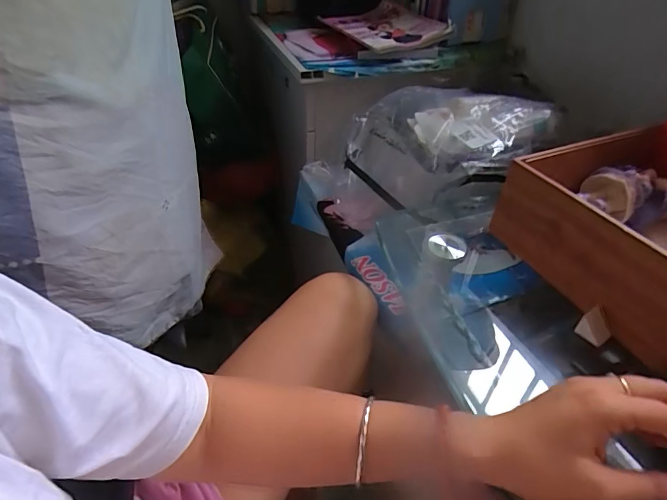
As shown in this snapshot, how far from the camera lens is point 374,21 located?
0.844 meters

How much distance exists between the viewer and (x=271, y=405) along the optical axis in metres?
0.326

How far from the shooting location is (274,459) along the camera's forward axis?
320mm

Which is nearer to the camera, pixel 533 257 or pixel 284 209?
pixel 533 257

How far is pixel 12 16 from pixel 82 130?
10.7 centimetres

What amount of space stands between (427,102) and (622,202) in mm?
319

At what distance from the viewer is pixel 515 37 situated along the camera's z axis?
851 millimetres

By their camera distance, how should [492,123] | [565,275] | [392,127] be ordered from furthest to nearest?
[392,127] → [492,123] → [565,275]

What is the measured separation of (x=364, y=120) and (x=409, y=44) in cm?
17.1

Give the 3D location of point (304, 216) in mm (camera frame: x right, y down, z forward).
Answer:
(-60, -68, 831)

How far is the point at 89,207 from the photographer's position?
1.416 ft

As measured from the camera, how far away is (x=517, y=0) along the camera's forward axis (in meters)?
0.791

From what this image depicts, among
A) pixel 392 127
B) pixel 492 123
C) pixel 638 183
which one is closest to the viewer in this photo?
pixel 638 183

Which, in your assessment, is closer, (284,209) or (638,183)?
(638,183)

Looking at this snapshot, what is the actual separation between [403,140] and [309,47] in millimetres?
305

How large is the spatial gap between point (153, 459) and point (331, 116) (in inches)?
24.63

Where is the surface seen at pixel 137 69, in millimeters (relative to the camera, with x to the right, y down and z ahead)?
(-222, -205, 459)

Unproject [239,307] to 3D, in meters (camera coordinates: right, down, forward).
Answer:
(-0.257, 0.157, 1.136)

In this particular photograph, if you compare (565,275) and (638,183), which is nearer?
(565,275)

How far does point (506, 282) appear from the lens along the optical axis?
60.1 cm

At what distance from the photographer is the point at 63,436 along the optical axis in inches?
9.27

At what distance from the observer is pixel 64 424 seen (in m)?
0.235

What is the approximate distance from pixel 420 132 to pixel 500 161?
11.9cm
